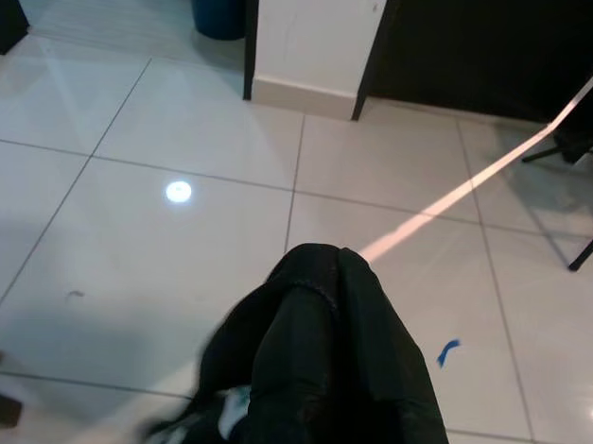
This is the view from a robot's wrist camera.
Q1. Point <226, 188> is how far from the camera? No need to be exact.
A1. ~98 cm.

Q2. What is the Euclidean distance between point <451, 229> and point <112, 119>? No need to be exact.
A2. ~98 cm.

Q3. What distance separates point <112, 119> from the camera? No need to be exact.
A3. ~106 cm.

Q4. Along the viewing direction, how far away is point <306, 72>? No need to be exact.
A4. ~111 cm.

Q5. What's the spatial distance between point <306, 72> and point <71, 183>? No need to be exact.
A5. ~69 cm.

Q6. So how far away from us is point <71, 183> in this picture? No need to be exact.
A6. ~92 cm.

